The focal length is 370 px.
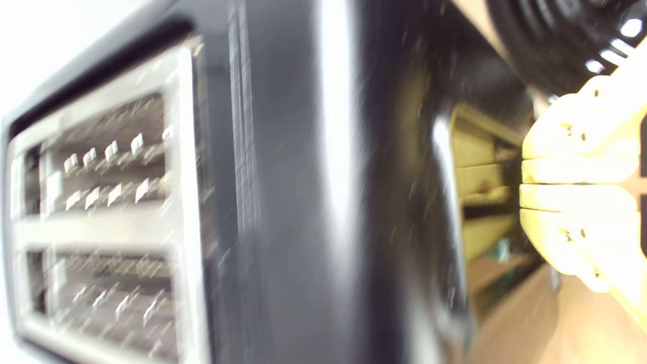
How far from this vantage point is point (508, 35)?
1.109ft

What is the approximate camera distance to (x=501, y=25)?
343 millimetres

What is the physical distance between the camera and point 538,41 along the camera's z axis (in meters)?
0.326

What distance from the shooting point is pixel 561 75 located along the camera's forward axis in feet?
1.035

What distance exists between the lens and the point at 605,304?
1.020 feet

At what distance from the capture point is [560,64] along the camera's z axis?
1.037 feet

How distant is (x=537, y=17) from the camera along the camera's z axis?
12.91 inches

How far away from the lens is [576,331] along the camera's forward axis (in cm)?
32.4

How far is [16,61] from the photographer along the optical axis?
0.475 metres
